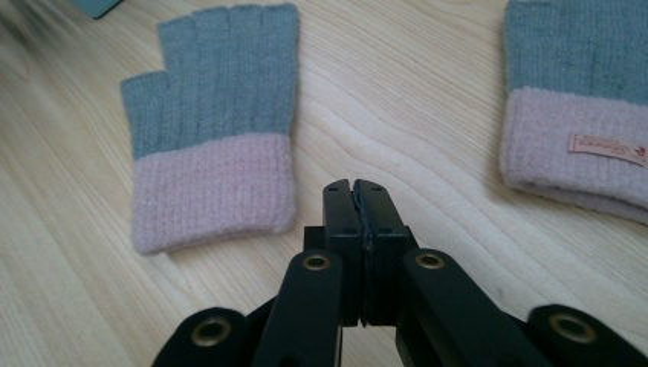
<question>So how much further back is the point at (16, 92) than the point at (97, 298), then? Reply in plain English.</question>
<answer>Around 5.5 centimetres, I think.</answer>
<question>Checking: how far is the point at (55, 136) from my camera right now? Reply in plain English.</question>
<answer>Roughly 20.3 centimetres.</answer>
<question>How much more distant than the point at (528, 219) is the point at (336, 77)? Reply in plain English.</question>
<answer>My estimate is 4.0 centimetres.</answer>
